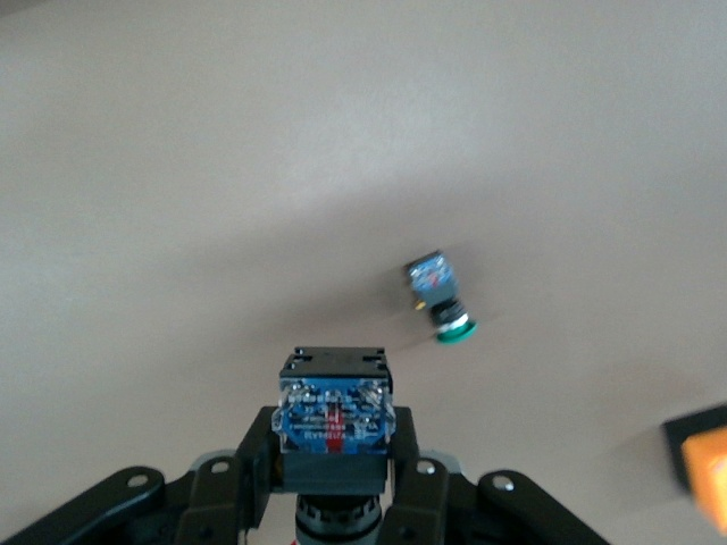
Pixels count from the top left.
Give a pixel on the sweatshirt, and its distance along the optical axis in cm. Not in this picture
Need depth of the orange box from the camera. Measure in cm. 39.3
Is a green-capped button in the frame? Yes
